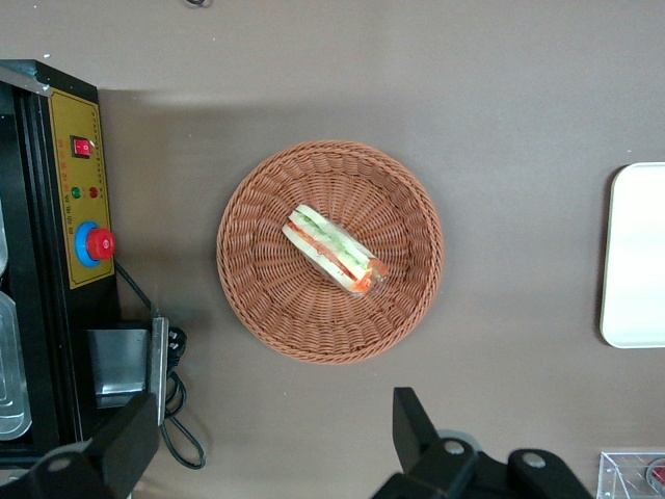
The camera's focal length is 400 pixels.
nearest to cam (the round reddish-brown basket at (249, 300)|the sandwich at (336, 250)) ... the sandwich
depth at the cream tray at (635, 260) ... 57.3 cm
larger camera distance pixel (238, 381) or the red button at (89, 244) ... pixel (238, 381)
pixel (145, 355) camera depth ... 55.1 cm
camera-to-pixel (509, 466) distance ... 10.1 cm
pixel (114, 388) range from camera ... 56.4 cm
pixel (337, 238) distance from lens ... 48.1 cm
